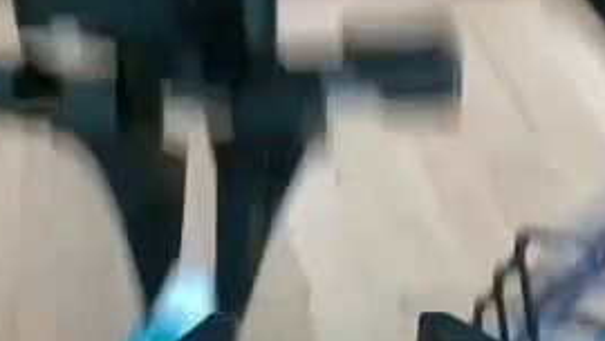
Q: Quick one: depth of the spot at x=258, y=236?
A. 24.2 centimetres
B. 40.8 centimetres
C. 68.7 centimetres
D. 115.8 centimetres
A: A. 24.2 centimetres
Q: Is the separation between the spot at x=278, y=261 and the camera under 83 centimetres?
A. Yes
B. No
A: A. Yes
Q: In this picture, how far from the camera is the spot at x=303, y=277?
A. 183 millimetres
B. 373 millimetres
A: B. 373 millimetres
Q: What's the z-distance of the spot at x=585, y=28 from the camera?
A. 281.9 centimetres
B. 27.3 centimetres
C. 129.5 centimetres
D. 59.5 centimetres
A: D. 59.5 centimetres
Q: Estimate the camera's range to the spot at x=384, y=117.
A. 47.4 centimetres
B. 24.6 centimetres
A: A. 47.4 centimetres
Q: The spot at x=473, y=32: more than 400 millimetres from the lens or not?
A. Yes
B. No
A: A. Yes
